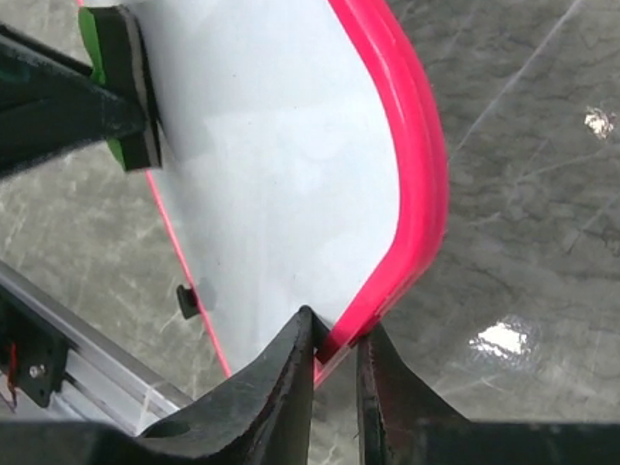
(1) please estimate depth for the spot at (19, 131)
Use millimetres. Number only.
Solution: 234
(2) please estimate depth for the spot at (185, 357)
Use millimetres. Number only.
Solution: 408
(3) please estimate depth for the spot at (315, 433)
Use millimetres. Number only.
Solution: 338
